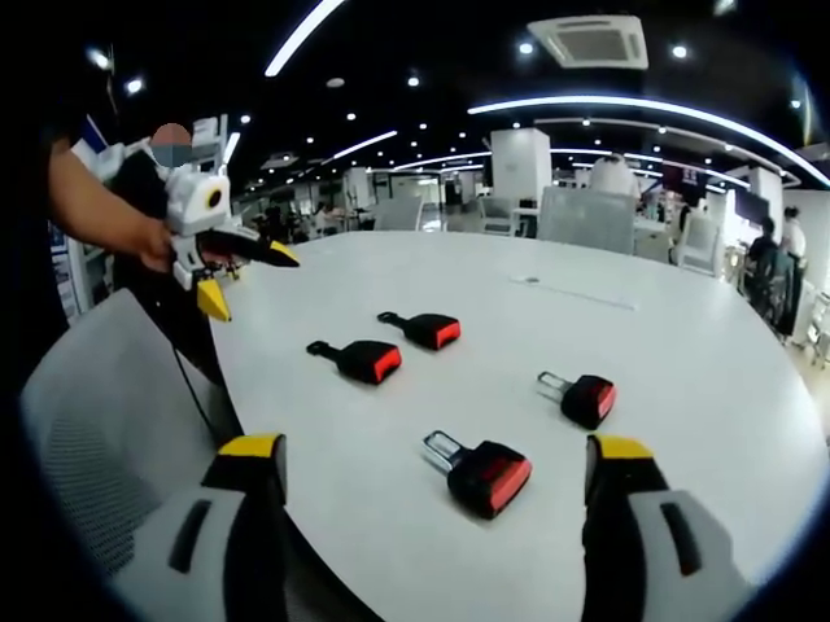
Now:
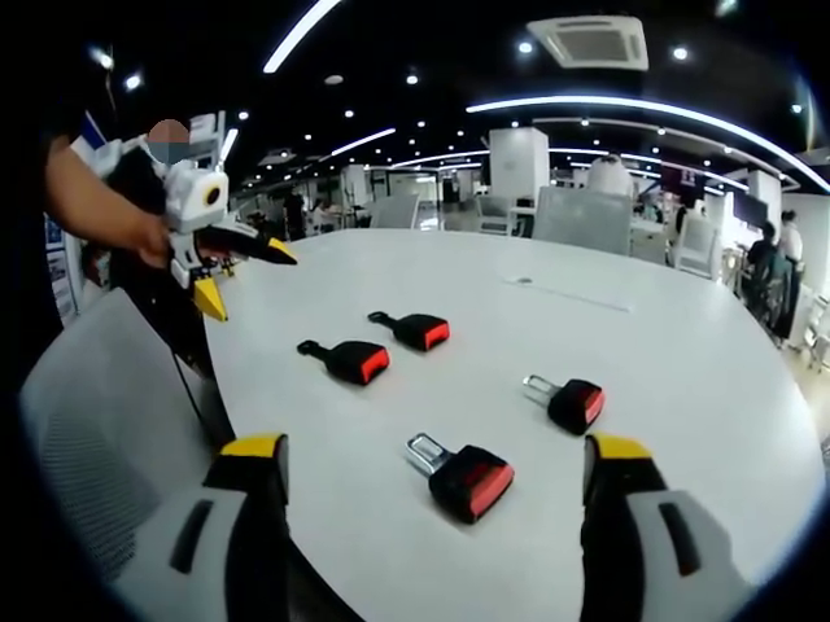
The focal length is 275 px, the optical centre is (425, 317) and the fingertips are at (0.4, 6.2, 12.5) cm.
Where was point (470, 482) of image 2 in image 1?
[489, 478]
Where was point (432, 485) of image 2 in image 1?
[450, 481]
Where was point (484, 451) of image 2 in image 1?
[502, 446]
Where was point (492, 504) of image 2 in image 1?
[510, 499]
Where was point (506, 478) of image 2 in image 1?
[524, 473]
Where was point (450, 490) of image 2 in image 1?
[469, 486]
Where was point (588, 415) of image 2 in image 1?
[600, 410]
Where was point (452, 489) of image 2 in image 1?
[471, 485]
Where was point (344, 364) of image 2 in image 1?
[356, 364]
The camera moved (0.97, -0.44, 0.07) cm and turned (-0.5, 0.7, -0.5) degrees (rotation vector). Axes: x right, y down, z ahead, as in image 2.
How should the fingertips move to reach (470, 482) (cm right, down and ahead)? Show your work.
In image 1: (489, 478)
Lens distortion: too large to triangulate
Depth by eye ≈ 15.7 cm
Right of the camera ≈ 3.0 cm
Down from the camera ≈ 11.0 cm
Offset = (right, down, depth) − fingertips = (3.0, 11.0, 15.7) − (0.4, 6.2, 12.5) = (2.6, 4.8, 3.2) cm
Would the fingertips close on that exact spot? no
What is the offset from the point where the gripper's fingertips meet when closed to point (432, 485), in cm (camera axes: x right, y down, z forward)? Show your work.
In image 1: (450, 481)
Lens distortion: too large to triangulate
Depth by eye ≈ 16.8 cm
Right of the camera ≈ 0.5 cm
Down from the camera ≈ 11.9 cm
Offset = (right, down, depth) − fingertips = (0.5, 11.9, 16.8) − (0.4, 6.2, 12.5) = (0.1, 5.7, 4.3) cm
Would the fingertips close on that exact spot? no
